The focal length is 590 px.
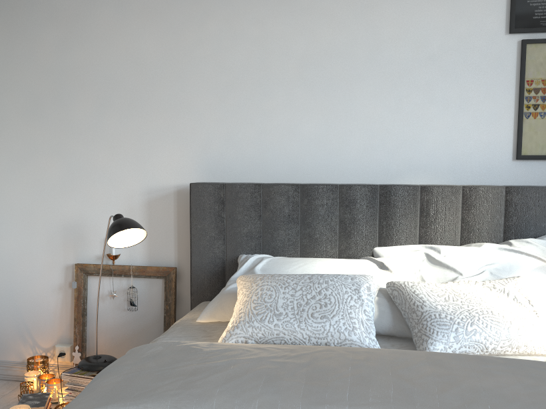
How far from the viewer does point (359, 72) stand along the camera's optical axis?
2.66 m

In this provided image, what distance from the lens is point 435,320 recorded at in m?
1.87

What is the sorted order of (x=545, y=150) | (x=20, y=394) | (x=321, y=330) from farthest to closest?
(x=20, y=394)
(x=545, y=150)
(x=321, y=330)

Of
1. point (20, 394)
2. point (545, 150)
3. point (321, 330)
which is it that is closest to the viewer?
point (321, 330)

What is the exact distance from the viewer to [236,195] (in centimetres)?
263

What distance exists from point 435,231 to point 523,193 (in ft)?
1.22

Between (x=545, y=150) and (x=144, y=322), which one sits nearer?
(x=545, y=150)

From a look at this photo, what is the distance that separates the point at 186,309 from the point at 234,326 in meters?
1.00

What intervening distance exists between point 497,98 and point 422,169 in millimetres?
427

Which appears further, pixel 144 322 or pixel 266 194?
pixel 144 322

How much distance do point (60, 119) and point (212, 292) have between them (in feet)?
3.81

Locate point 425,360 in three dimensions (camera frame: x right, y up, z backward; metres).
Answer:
(0.41, -0.42, -1.58)

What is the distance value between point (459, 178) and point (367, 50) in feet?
2.28

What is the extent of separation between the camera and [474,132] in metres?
2.60

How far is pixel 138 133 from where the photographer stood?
2855mm

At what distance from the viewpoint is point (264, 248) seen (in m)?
2.63

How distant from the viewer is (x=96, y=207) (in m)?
2.92

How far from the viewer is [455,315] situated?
1881 mm

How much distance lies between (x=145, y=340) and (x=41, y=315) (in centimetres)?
58

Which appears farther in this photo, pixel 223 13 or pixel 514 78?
pixel 223 13

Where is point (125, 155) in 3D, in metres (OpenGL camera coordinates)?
(-0.72, 0.24, -2.87)

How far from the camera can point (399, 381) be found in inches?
56.3

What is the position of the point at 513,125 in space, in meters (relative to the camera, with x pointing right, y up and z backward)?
(1.03, 0.34, -2.58)
